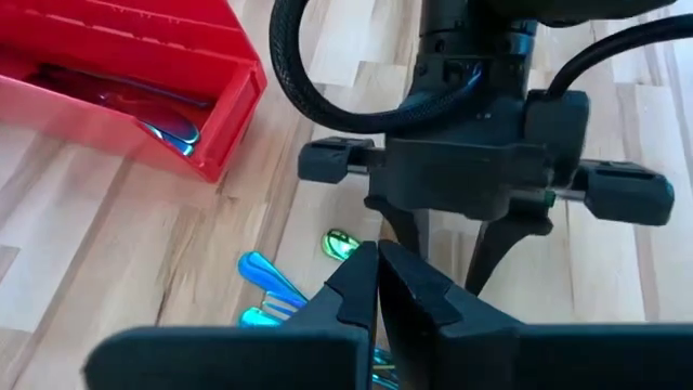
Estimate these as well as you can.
* **depth at point <82, 77> (inches):** 12.4
* **viewer distance to point <41, 216> (inches):** 10.7
* **depth to point <282, 112> (inches):** 11.9
